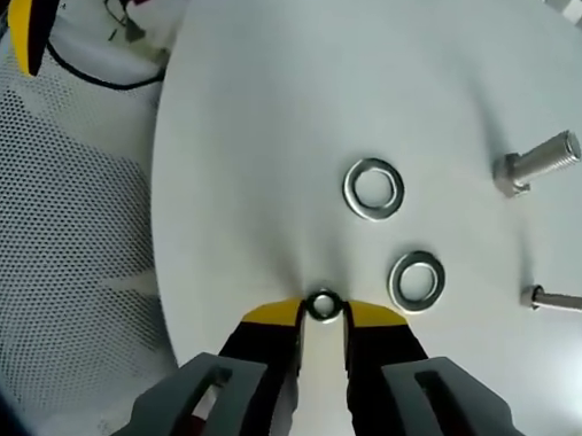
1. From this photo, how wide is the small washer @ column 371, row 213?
3.4 cm
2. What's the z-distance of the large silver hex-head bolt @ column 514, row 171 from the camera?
11.7 cm
